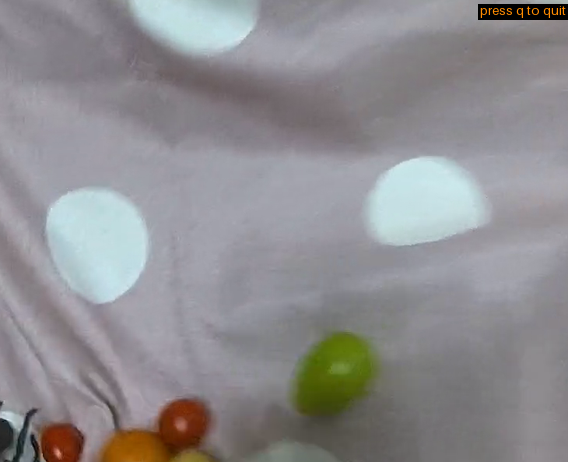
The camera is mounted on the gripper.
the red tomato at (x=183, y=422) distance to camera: 23 centimeters
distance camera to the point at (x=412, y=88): 26 centimeters
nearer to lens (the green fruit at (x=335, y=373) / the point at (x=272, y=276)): the green fruit at (x=335, y=373)
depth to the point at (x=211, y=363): 25 centimeters
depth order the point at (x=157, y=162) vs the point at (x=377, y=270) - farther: the point at (x=157, y=162)
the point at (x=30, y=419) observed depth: 25 centimeters
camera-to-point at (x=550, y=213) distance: 25 centimeters
